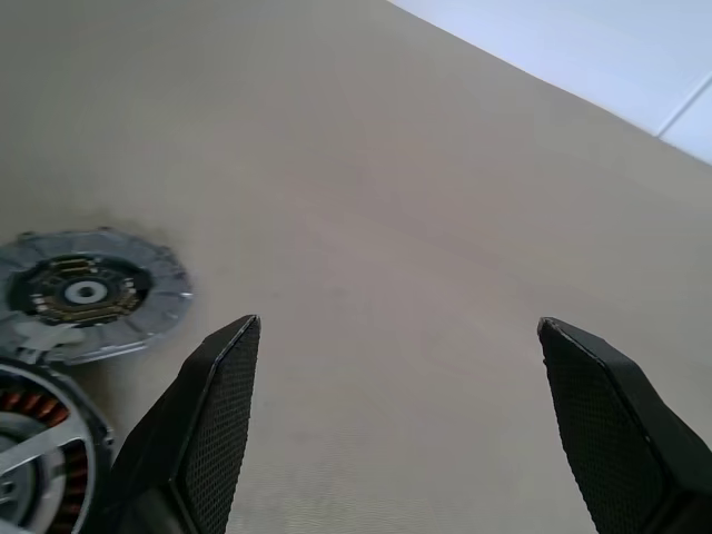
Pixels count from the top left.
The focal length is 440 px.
| the surface at 162,226 depth from viewpoint (millimetres) | 245 |
| the surface at 77,414 depth from viewpoint (millimetres) | 156 |
| the surface at 239,415 depth from viewpoint (millimetres) | 87 |
| the surface at 42,485 depth from viewpoint (millimetres) | 143 |
| the surface at 562,358 depth from viewpoint (millimetres) | 90 |
| the surface at 128,405 depth from viewpoint (millimetres) | 189 |
